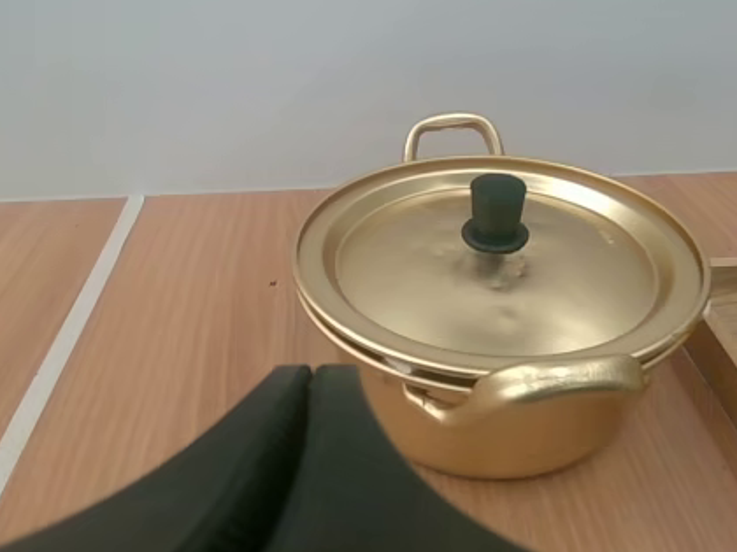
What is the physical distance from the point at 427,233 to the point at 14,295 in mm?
254

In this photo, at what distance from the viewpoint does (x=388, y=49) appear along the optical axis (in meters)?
0.438

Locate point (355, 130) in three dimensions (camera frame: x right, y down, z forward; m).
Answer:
(-0.009, -0.101, 0.470)

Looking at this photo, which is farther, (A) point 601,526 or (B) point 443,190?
(B) point 443,190

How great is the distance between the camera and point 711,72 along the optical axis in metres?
0.451

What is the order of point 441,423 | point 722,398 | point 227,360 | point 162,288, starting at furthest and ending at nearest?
point 162,288, point 227,360, point 722,398, point 441,423

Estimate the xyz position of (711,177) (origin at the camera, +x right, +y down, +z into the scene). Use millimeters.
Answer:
(253, -72, 488)

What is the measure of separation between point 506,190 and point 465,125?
0.106 meters

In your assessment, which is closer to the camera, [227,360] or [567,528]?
[567,528]

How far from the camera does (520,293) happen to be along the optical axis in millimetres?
258

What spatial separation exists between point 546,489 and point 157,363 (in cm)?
19.6

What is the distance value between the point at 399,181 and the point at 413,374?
0.137m

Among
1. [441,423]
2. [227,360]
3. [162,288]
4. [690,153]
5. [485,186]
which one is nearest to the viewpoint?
[441,423]

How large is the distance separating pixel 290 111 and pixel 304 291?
23.2cm

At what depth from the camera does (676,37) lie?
43.6 cm

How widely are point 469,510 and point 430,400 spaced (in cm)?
6.2

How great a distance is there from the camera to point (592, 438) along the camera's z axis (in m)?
0.265

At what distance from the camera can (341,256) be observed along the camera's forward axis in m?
0.297

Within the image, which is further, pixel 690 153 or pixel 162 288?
pixel 690 153

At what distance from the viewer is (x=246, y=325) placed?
370 mm

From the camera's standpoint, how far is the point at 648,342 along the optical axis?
0.230m

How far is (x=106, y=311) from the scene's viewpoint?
0.385 metres

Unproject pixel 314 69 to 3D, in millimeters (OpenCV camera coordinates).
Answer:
(-35, -136, 446)
